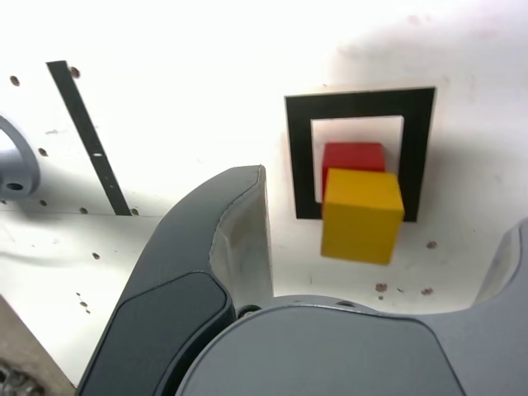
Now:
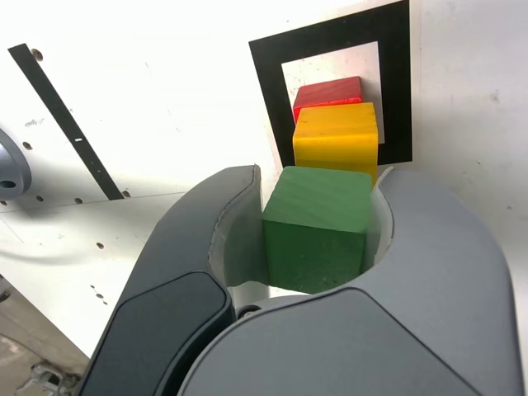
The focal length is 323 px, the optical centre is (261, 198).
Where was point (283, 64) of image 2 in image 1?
[313, 120]
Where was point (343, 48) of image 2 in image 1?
[370, 116]
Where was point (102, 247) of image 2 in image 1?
[98, 257]
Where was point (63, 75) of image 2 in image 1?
[96, 94]
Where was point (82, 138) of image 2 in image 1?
[101, 153]
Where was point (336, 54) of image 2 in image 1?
[362, 119]
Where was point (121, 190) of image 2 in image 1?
[130, 208]
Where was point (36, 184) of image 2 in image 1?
[43, 189]
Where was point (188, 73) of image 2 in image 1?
[221, 114]
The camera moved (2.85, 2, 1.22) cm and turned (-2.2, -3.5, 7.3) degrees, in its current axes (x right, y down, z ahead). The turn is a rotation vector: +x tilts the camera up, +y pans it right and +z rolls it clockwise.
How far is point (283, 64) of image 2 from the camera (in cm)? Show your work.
Same point in image 1: (313, 120)
Lens distortion: small
With the camera's turn undone = (313, 120) rotated by (2.2, 3.5, -7.3) degrees = (323, 98)
Disparity in x = 323 - 283 = 40 px
Pixels from centre = 323 - 261 = 62 px
Depth = (focal length * move right - pixels from centre * move ahead) / disparity = (323 * 2.85 - 62 * 1.22) / 40 = (920.55 - 75.64) / 40 = 844.91 / 40 = 21.1 cm
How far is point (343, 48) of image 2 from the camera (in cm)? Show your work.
Same point in image 1: (370, 116)
Lens distortion: small
With the camera's turn undone = (370, 116) rotated by (2.2, 3.5, -7.3) degrees = (381, 86)
Disparity in x = 381 - 343 = 38 px
Pixels from centre = 381 - 261 = 120 px
Depth = (focal length * move right - pixels from centre * move ahead) / disparity = (323 * 2.85 - 120 * 1.22) / 38 = (920.55 - 146.4) / 38 = 774.15 / 38 = 20.4 cm
